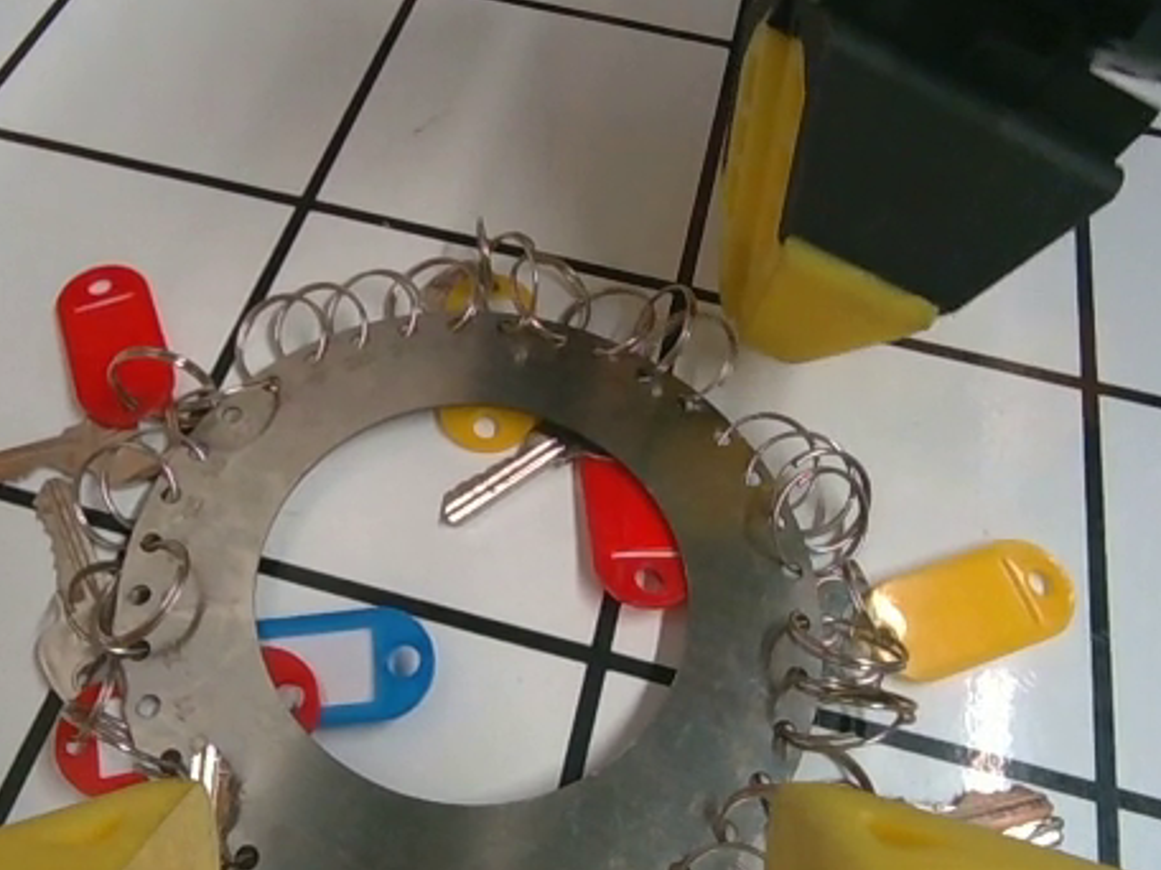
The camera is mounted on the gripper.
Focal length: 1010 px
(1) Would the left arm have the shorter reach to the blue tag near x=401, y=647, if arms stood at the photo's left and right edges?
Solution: yes
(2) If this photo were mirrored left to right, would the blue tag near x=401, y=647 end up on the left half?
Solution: no
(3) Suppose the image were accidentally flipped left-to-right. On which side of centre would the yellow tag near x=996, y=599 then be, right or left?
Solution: left
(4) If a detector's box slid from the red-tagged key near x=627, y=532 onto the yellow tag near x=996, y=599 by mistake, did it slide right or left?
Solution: right
